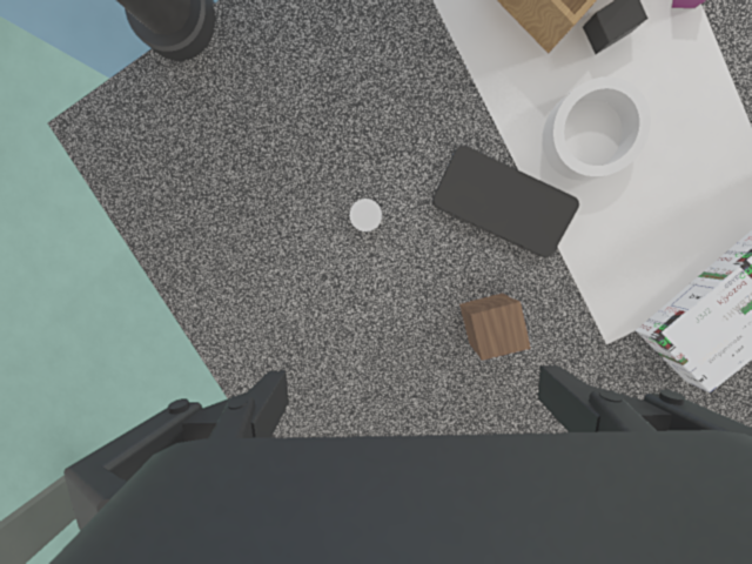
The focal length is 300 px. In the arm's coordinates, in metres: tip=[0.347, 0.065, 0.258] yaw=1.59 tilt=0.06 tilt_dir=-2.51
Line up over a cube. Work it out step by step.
Cube: at (495, 326)
Going straight down, the gripper lands at: (395, 277)
Offset right in the image: about 0.104 m
Offset up in the image: about -0.048 m
Image right, in the arm's axes = (cos(yaw), sin(yaw)) = (cos(1.59), sin(1.59)) = (-0.019, 1.000)
Image up, in the arm's axes = (-sin(yaw), cos(yaw)) = (-1.000, -0.019)
Move = offset right * image right + offset up * image up = 0.104 * (-0.019, 1.000) + (-0.048) * (-1.000, -0.019) = (0.046, 0.105) m
Goal = tip + move = (0.347, 0.065) + (0.046, 0.105) = (0.393, 0.170) m
Distance to move = sqrt(0.046^2 + 0.105^2) = 0.115 m
Already lined up (within 0.02 m)? 0.115 >= 0.02, so no
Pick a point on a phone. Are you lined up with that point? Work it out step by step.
Phone: at (504, 201)
Going straight down, the gripper lands at: (395, 277)
Offset right in the image: about 0.126 m
Offset up in the image: about 0.086 m
Image right, in the arm's axes = (cos(yaw), sin(yaw)) = (cos(1.59), sin(1.59)) = (-0.019, 1.000)
Image up, in the arm's axes = (-sin(yaw), cos(yaw)) = (-1.000, -0.019)
Move = offset right * image right + offset up * image up = 0.126 * (-0.019, 1.000) + 0.086 * (-1.000, -0.019) = (-0.088, 0.124) m
Goal = tip + move = (0.347, 0.065) + (-0.088, 0.124) = (0.259, 0.189) m
Distance to move = sqrt((-0.088)^2 + 0.124^2) = 0.152 m
Lined up (within 0.02 m)? 0.152 >= 0.02, so no
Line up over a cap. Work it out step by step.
Cap: at (366, 215)
Going straight down, the gripper lands at: (395, 277)
Offset right in the image: about -0.034 m
Offset up in the image: about 0.075 m
Image right, in the arm's axes = (cos(yaw), sin(yaw)) = (cos(1.59), sin(1.59)) = (-0.019, 1.000)
Image up, in the arm's axes = (-sin(yaw), cos(yaw)) = (-1.000, -0.019)
Move = offset right * image right + offset up * image up = -0.034 * (-0.019, 1.000) + 0.075 * (-1.000, -0.019) = (-0.074, -0.035) m
Goal = tip + move = (0.347, 0.065) + (-0.074, -0.035) = (0.273, 0.030) m
Distance to move = sqrt((-0.074)^2 + (-0.035)^2) = 0.082 m
Already lined up (within 0.02 m)? 0.082 >= 0.02, so no
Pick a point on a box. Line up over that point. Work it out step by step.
Box: at (709, 321)
Going straight down, the gripper lands at: (395, 277)
Offset right in the image: about 0.344 m
Offset up in the image: about -0.053 m
Image right, in the arm's axes = (cos(yaw), sin(yaw)) = (cos(1.59), sin(1.59)) = (-0.019, 1.000)
Image up, in the arm's axes = (-sin(yaw), cos(yaw)) = (-1.000, -0.019)
Move = offset right * image right + offset up * image up = 0.344 * (-0.019, 1.000) + (-0.053) * (-1.000, -0.019) = (0.046, 0.345) m
Goal = tip + move = (0.347, 0.065) + (0.046, 0.345) = (0.393, 0.410) m
Distance to move = sqrt(0.046^2 + 0.345^2) = 0.348 m
Already lined up (within 0.02 m)? 0.348 >= 0.02, so no
